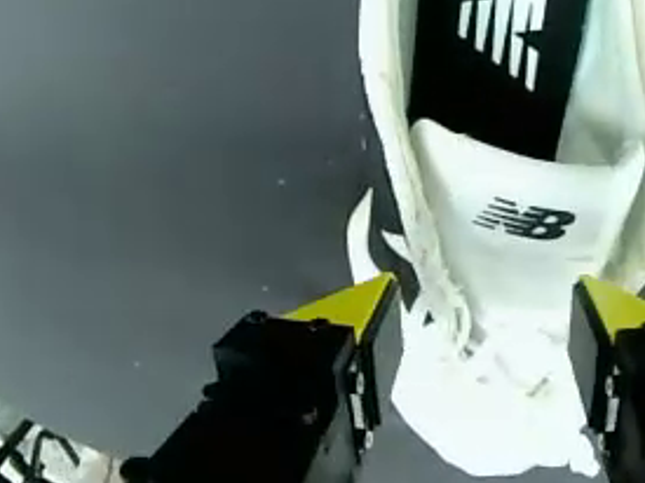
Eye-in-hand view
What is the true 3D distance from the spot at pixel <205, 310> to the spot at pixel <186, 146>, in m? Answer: 0.092 metres
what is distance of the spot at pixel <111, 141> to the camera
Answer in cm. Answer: 25.3 centimetres
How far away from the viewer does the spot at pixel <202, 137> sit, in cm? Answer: 23.6 centimetres
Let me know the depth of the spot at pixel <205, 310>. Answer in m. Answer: 0.279 metres
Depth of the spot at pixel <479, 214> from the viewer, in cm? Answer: 13.1 centimetres
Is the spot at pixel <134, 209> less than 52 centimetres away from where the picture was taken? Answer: yes
